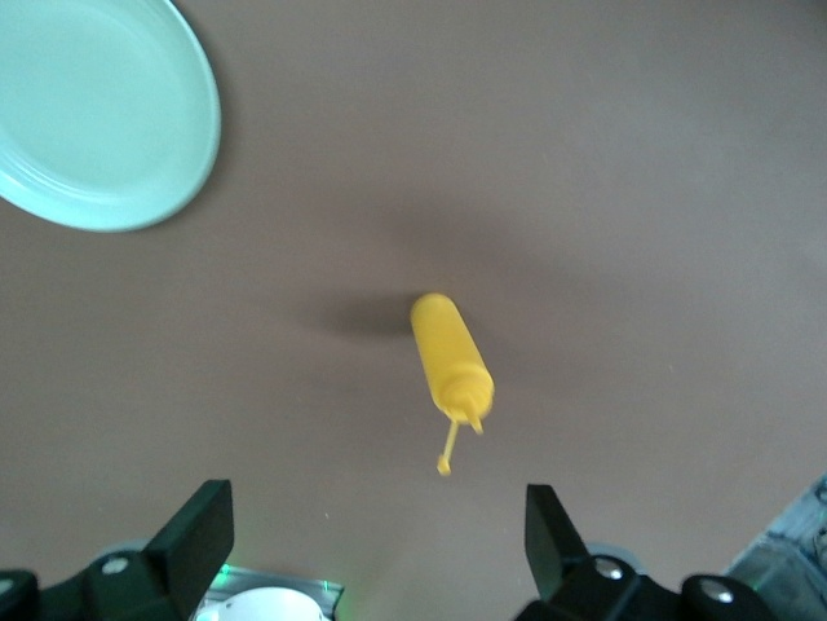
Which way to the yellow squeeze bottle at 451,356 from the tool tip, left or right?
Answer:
right
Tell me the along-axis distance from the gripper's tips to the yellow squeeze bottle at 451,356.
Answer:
0.230 m
